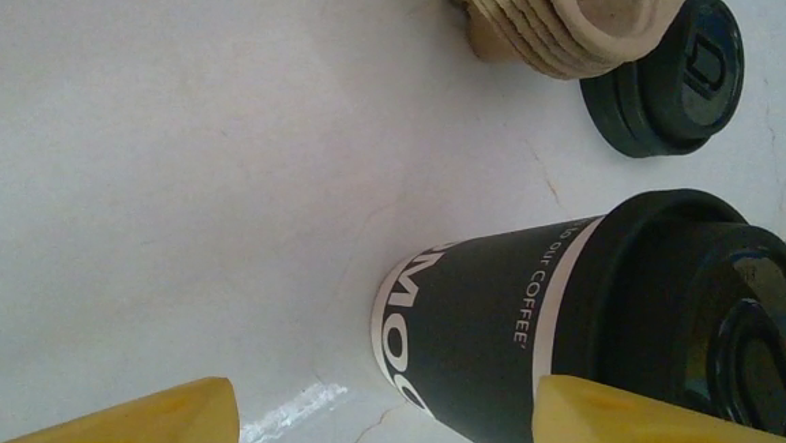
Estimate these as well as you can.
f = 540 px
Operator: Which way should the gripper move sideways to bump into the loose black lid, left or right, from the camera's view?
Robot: right
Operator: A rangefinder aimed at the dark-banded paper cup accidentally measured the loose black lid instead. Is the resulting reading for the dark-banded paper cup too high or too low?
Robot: too high
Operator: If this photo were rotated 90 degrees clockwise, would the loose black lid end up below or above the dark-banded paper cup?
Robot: below
